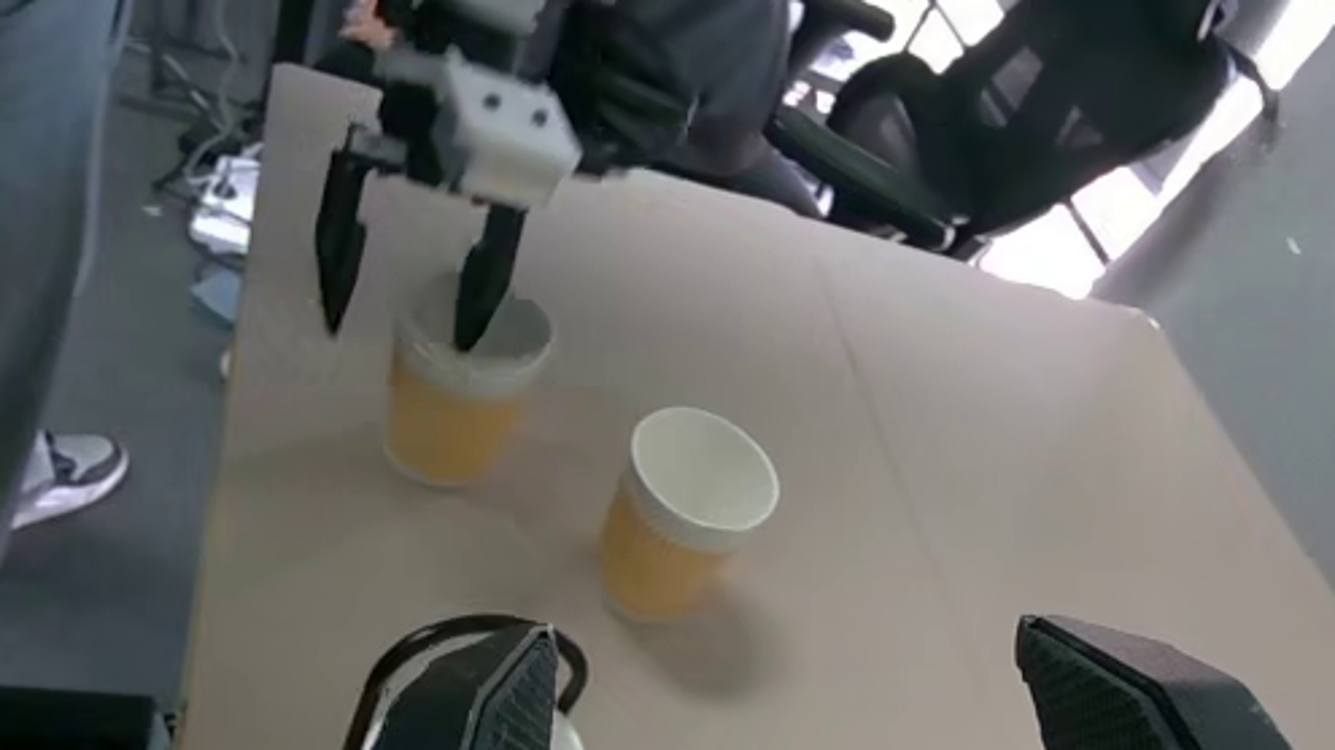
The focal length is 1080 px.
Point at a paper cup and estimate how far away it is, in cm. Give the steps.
Location: (697, 489)
Endpoints: (604, 592), (737, 429)
Size in pixels = √((737 - 604)² + (592 - 429)²) = 210 px
Real size ≈ 10.0 cm
Depth = focal length × real size / size in pixels = 1080 × 10.0 / 210 = 51.4 cm
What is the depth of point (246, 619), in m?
0.437
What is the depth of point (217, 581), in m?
0.443
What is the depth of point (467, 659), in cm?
9.2
